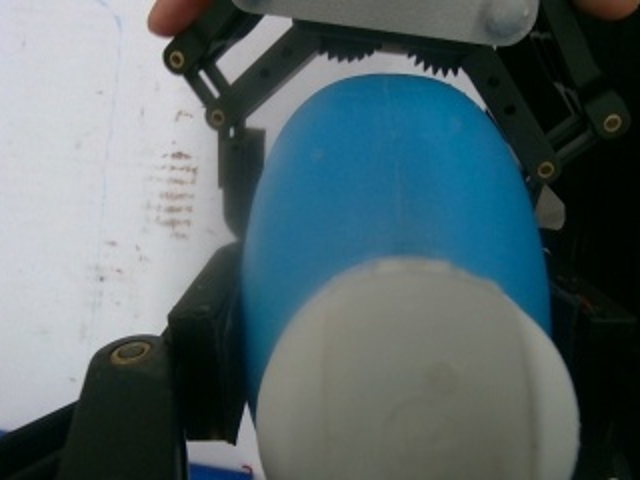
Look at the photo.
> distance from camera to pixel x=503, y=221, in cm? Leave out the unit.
7.2
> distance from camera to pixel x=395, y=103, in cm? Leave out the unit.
7.9
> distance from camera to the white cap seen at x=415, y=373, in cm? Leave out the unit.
5.5
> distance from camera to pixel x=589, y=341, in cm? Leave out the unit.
7.2
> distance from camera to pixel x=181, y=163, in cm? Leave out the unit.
36.4
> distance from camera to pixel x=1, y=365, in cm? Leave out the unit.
39.0
